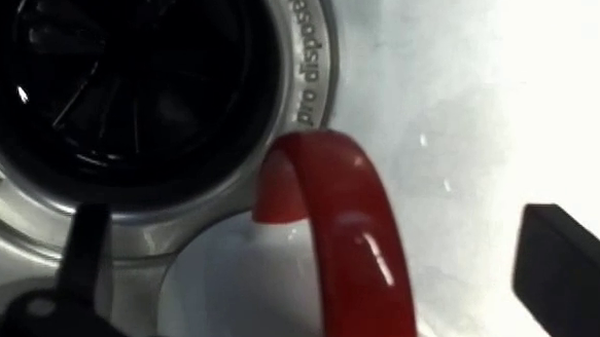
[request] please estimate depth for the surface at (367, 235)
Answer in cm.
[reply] 14.6
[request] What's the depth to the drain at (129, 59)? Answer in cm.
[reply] 22.1
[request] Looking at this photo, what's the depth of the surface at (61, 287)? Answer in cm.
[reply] 12.0
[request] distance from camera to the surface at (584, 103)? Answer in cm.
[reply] 23.5
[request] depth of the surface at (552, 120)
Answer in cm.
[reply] 23.6
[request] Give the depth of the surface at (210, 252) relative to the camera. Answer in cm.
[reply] 21.9
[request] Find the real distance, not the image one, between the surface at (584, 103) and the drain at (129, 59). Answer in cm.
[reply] 13.3
